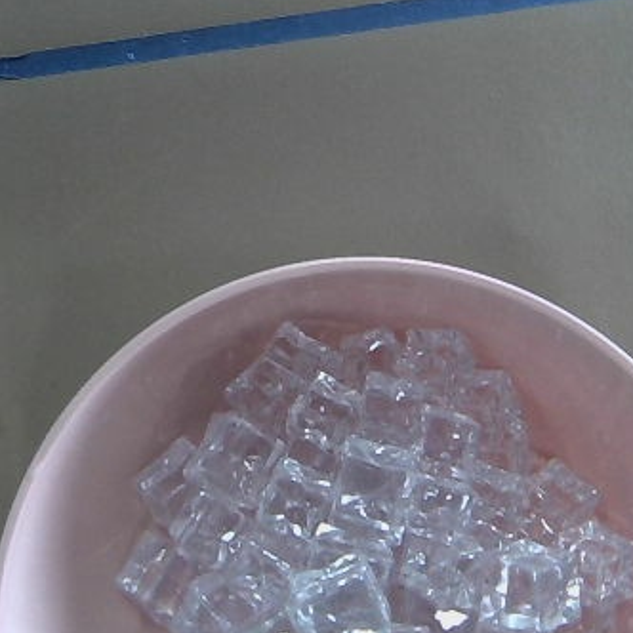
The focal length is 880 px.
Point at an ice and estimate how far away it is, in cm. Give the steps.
Location: (336, 609)
Endpoints: (297, 630), (379, 589)
Apparent size = √((379 − 297)² + (630 − 589)²) = 92 px
True size ≈ 2.9 cm
Depth = focal length × true size / apparent size = 880 × 2.9 / 92 = 27.7 cm
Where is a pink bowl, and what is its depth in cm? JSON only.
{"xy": [599, 410], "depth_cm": 25.9}
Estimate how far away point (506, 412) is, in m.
0.290
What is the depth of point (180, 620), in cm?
28.8
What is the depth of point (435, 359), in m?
0.288
